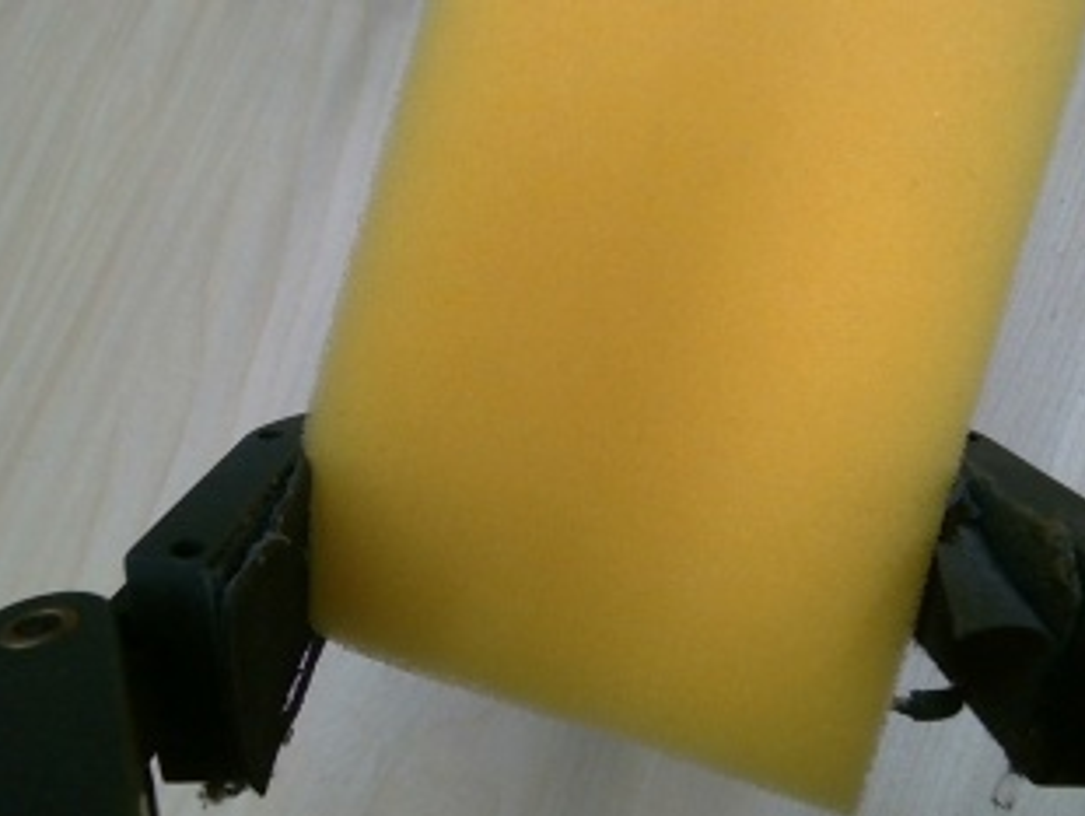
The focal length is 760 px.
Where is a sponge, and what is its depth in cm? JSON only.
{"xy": [684, 260], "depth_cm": 7.0}
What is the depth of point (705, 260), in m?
0.070
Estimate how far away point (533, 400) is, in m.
0.072
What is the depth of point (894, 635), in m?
0.074
